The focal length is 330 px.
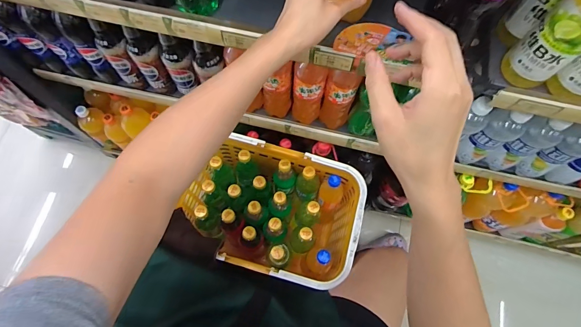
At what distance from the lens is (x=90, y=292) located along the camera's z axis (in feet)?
0.747

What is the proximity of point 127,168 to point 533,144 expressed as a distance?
26.92 inches

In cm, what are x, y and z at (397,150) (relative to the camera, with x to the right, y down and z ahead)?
(8.6, -1.1, 26.2)

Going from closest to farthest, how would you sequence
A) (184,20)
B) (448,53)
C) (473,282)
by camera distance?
(448,53) → (473,282) → (184,20)

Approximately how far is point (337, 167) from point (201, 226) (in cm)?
37.9

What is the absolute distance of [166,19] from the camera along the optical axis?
50.5cm

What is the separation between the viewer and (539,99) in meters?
0.480

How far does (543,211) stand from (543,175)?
0.722 ft

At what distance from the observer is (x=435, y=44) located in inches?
9.58

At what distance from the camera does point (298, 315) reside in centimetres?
61.6

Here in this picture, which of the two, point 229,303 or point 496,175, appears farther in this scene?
point 496,175

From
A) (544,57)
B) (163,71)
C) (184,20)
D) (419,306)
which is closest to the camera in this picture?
(419,306)

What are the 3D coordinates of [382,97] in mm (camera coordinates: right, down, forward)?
(74, -54, 264)

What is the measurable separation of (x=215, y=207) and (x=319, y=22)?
0.602 metres

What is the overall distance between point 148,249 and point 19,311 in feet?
0.347

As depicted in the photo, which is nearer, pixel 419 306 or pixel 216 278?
pixel 419 306

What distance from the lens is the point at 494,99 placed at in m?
0.498

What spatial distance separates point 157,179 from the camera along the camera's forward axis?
314 mm

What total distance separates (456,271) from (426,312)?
68mm

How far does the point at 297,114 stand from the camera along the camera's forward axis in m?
0.724

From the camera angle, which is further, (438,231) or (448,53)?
(438,231)

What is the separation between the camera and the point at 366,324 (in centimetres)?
59.6

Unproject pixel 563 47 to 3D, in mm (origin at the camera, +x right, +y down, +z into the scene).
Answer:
(330, -139, 395)
